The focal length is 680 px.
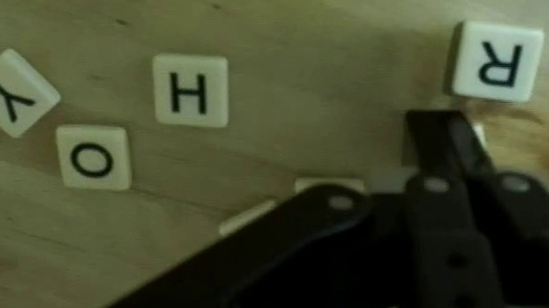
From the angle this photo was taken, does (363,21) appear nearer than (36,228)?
Yes

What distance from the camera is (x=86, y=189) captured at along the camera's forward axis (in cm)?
19.9

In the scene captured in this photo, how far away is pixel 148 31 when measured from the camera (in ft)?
0.564

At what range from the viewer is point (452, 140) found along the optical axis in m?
0.147

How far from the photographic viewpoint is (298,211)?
119 mm

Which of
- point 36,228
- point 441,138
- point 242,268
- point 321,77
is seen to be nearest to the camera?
point 242,268

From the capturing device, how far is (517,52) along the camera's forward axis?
15.6 cm

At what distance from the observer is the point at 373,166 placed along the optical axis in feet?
0.595

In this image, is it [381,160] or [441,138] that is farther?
[381,160]

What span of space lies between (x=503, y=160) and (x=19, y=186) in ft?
0.444

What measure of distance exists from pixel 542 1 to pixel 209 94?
8.4 cm

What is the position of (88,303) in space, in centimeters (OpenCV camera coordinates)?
(-5.7, 4.6, 22.0)

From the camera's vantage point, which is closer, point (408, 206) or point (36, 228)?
point (408, 206)

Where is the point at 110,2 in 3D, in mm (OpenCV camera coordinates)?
(-41, -38, 170)

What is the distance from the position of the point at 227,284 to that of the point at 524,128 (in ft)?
0.332

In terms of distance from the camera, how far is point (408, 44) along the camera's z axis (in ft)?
0.537

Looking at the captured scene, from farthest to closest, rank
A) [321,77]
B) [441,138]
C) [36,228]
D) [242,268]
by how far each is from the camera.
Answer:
[36,228] > [321,77] > [441,138] > [242,268]

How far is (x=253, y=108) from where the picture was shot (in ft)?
0.584

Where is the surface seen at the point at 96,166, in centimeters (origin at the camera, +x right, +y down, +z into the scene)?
(-4.8, 0.3, 18.9)

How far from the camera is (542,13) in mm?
155

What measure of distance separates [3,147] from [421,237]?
13.5 cm

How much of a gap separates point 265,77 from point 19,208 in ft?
0.282

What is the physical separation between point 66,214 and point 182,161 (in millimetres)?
41
